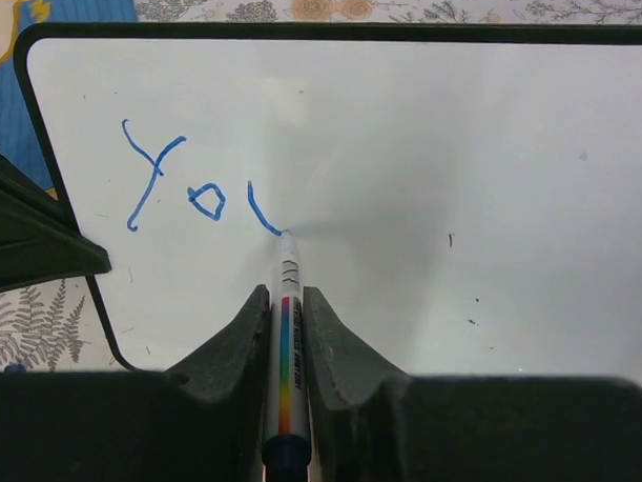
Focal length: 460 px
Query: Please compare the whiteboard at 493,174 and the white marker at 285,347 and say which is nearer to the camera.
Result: The closer one is the white marker.
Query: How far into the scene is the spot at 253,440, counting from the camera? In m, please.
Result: The spot at 253,440 sits about 0.077 meters away.
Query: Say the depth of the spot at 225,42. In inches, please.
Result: 6.7 inches.
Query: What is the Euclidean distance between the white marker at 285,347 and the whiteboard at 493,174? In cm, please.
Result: Around 12.1 centimeters, point to point.
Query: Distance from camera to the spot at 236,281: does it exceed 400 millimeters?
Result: no
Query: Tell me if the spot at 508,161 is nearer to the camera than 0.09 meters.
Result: no
